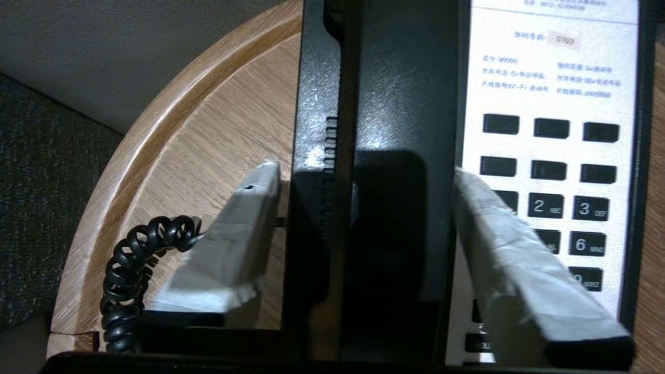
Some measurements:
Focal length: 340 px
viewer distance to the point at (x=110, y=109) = 19 in
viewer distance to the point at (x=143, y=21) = 12 in
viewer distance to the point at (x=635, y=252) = 5 in
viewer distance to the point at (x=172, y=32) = 13 in
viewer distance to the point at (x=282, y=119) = 7 in
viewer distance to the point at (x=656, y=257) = 8 in
